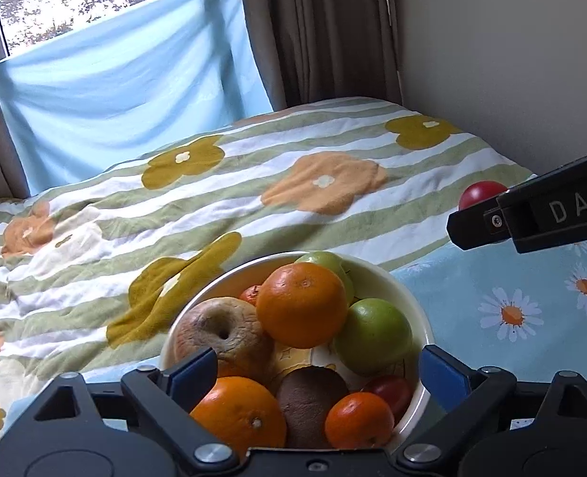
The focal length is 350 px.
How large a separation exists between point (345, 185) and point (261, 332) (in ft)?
1.94

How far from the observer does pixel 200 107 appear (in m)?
1.40

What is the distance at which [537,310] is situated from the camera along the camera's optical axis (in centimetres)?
25.3

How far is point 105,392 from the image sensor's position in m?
0.09

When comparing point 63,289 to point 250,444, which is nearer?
point 250,444

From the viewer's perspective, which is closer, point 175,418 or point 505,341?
point 175,418

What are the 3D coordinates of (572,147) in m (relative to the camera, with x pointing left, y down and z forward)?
(-0.701, -0.254, 0.673)

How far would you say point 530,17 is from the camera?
626 millimetres

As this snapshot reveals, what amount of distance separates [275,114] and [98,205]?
0.67 m

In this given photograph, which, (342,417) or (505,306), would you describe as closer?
(342,417)

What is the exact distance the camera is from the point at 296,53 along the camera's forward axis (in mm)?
1271

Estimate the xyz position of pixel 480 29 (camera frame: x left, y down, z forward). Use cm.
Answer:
(-53.7, -64.3, 81.3)

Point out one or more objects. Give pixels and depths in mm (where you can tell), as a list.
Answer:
- small mandarin (359, 419): 169 mm
- green apple (373, 336): 214 mm
- red apple (480, 194)
- wrinkled brownish apple (224, 331): 224 mm
- brown fruit (309, 400): 194 mm
- black bar marked DAS (582, 205): 69 mm

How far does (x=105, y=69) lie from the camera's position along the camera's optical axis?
1167 mm

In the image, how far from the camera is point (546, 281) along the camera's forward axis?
0.897ft

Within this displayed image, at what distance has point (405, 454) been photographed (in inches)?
2.24

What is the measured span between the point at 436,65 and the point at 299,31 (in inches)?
20.84

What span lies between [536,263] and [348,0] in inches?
50.97
